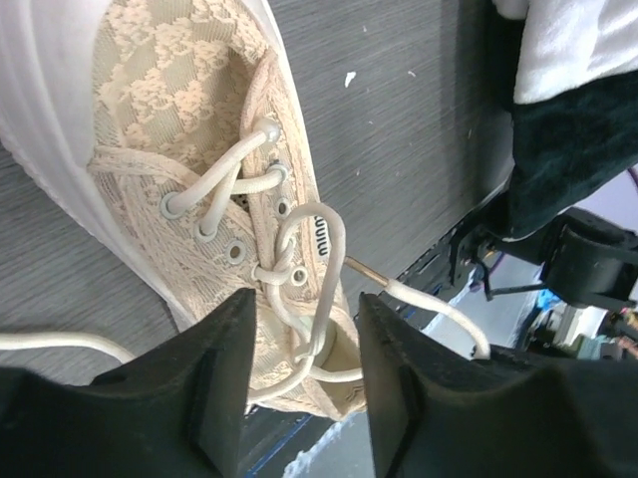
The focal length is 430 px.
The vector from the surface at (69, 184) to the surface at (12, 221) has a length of 4.7 centimeters.
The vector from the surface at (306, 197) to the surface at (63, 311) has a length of 11.0 centimeters.
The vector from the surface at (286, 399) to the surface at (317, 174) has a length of 12.8 centimeters.
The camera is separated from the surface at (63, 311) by 17.3 centimeters.
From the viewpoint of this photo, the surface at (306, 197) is 17.9 centimeters away.
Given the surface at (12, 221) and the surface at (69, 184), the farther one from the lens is the surface at (12, 221).
